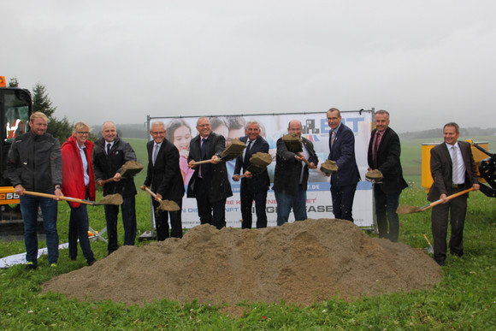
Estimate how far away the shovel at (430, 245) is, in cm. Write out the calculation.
Opposite edges: (425, 234), (428, 253)
Physical size ≈ 31.8 cm
Apparent size = √((428 − 425)² + (253 − 234)²) = 19 px
Focal length ≈ 410 px
Depth = focal length × physical size ÷ apparent size = 410 × 31.8 ÷ 19 = 686.2 cm
